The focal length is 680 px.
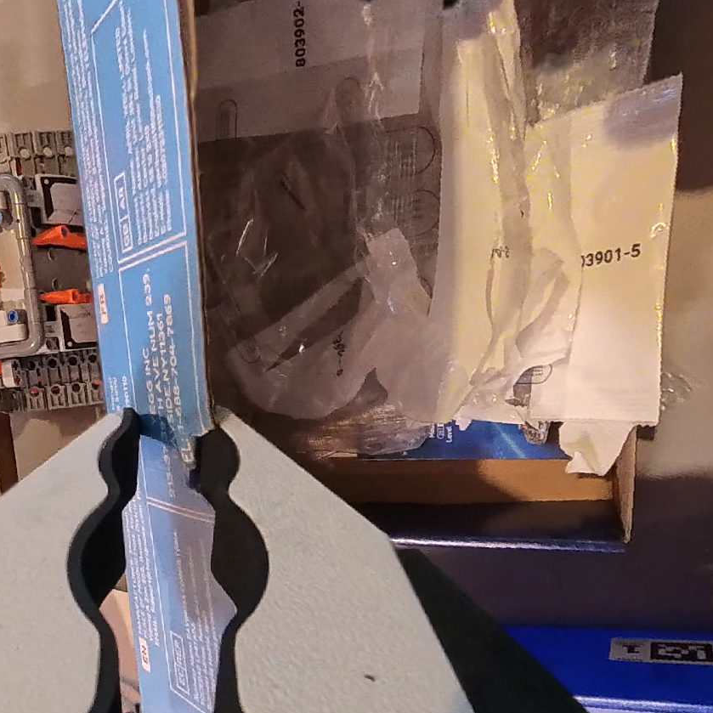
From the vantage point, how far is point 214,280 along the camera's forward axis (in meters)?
0.362

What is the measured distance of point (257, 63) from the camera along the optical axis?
0.353 m

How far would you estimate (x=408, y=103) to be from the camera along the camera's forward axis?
336mm

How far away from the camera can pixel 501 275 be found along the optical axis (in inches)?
12.87

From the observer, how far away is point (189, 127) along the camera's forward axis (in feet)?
0.384

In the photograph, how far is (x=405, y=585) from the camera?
89mm

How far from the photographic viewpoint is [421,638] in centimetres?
8.1
